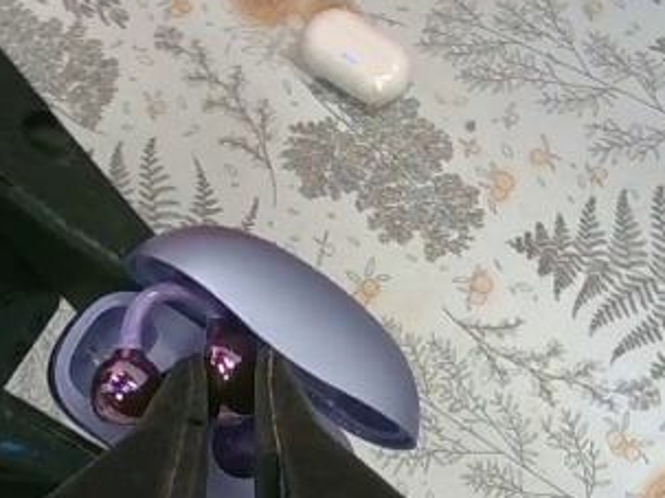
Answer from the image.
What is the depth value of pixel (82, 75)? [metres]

Pixel (82, 75) sits about 0.511 m away.

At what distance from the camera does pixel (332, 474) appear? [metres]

Roughly 0.093 m.

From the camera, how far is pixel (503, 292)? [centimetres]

It's 48.3 cm away.

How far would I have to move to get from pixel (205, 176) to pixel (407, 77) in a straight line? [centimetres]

The distance is about 12.7 cm.

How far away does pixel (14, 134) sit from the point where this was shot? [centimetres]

Roughly 16.1 cm.

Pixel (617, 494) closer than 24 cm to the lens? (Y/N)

N

